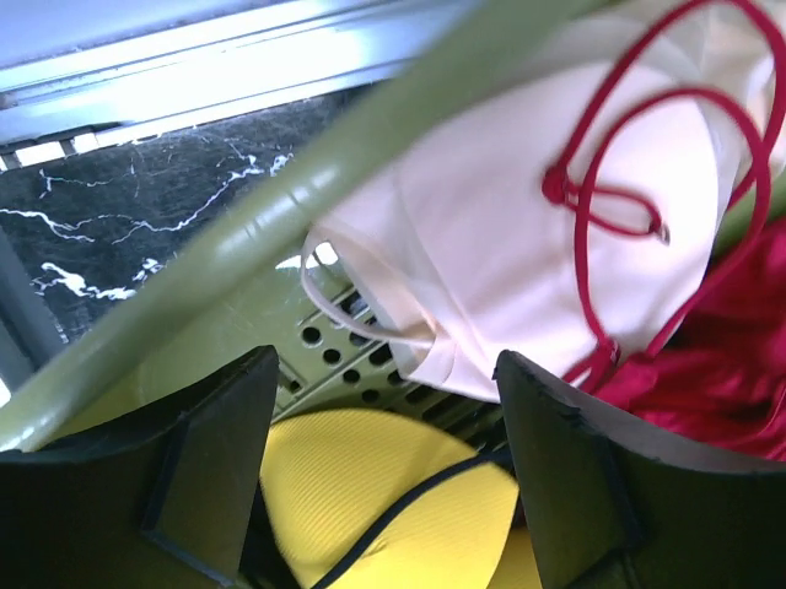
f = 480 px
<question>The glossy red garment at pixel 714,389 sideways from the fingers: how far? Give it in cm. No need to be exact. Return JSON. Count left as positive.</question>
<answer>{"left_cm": -15}</answer>
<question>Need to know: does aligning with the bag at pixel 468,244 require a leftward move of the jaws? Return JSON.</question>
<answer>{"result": false}</answer>
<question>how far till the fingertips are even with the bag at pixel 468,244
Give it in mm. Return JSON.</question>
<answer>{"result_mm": 54}</answer>
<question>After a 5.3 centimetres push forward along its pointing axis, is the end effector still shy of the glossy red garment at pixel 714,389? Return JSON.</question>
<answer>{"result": false}</answer>
